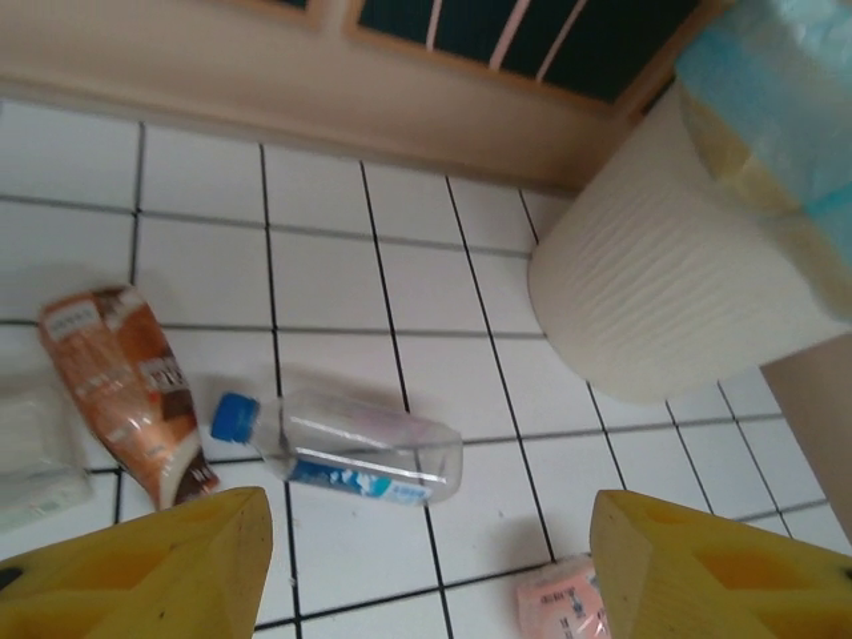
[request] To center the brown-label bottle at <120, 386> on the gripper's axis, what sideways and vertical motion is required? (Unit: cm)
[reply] left: 17.0 cm, down: 8.8 cm
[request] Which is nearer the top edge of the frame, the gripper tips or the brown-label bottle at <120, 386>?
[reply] the brown-label bottle at <120, 386>
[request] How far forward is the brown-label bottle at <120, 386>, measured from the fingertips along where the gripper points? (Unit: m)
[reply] 0.173 m
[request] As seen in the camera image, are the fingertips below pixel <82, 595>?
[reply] no
